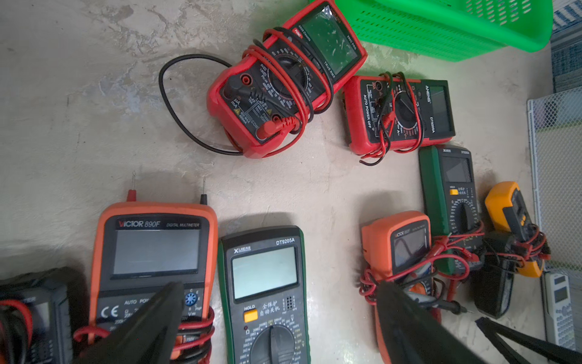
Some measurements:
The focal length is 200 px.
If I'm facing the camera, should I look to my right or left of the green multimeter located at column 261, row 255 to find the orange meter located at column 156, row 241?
right
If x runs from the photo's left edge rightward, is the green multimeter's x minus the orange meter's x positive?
yes
